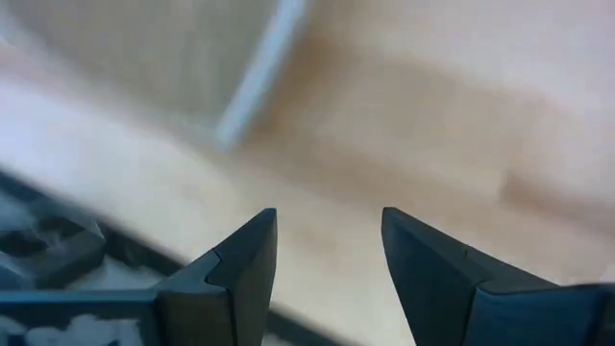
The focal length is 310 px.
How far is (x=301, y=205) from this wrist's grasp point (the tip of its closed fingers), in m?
0.05

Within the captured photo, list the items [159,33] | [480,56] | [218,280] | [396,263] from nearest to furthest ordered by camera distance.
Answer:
[218,280] → [396,263] → [480,56] → [159,33]

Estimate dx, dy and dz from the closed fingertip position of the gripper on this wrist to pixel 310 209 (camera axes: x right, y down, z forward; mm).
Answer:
(-9, -1, 45)

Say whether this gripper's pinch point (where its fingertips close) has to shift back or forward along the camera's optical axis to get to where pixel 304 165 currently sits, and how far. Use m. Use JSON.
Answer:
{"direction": "forward", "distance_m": 0.042}

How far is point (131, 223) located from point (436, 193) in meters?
0.18

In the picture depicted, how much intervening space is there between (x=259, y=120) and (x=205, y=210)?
6.0cm

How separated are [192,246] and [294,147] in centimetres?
8.7

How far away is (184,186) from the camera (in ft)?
0.57

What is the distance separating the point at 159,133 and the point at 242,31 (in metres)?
0.07

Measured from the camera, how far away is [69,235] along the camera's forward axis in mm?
183

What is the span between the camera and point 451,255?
0.07 meters

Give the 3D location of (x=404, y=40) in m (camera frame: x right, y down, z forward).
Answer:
(0.040, -0.055, 0.129)

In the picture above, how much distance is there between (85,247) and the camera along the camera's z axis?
0.18 meters

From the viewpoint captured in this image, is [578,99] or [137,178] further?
[137,178]

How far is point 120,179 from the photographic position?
189mm

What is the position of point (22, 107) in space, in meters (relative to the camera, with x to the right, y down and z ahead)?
(-0.187, -0.044, 0.203)

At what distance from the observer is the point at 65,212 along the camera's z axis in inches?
7.81

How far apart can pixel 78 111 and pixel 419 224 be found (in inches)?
8.08

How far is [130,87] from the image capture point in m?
0.17

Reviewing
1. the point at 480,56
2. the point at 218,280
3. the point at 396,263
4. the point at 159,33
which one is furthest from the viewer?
the point at 159,33

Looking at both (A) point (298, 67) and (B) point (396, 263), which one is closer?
(B) point (396, 263)

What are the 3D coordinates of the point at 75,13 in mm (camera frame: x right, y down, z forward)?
(-132, -90, 176)

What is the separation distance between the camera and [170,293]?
0.117 feet

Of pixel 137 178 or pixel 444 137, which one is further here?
pixel 137 178

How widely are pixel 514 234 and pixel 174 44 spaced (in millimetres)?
182

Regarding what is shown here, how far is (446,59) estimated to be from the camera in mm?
125

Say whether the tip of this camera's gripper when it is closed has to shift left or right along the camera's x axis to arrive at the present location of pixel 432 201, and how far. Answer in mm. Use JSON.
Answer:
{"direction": "right", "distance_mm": 44}
